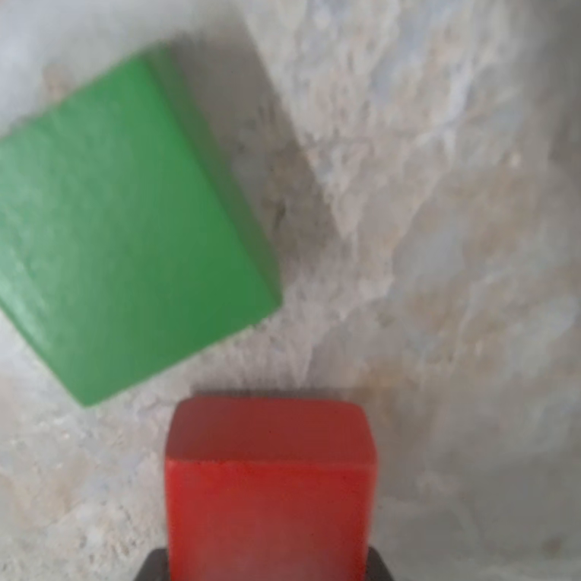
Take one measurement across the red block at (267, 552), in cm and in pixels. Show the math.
True size: about 3.0 cm
Opposite edges: (169, 552), (366, 552)
Size in the image = 366 - 169 = 197 px
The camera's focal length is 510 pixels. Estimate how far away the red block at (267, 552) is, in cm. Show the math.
Depth = focal length * true size / size in the image = 510 * 3.0 / 197 = 7.8 cm
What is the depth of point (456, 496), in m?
0.102
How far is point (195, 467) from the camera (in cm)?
7.2
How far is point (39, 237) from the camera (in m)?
0.058
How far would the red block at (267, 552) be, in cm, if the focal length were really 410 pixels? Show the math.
Depth = focal length * true size / size in the image = 410 * 3.0 / 197 = 6.2 cm
